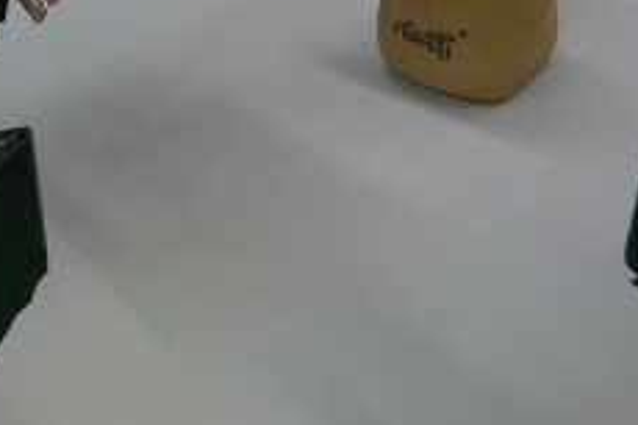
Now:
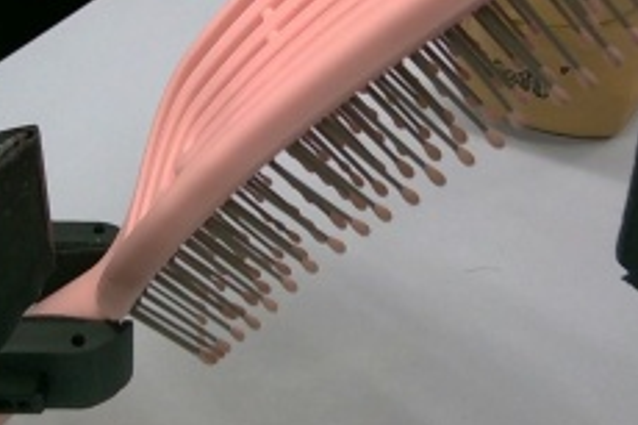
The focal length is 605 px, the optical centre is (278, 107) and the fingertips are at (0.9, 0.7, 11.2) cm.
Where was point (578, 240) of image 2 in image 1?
[469, 185]
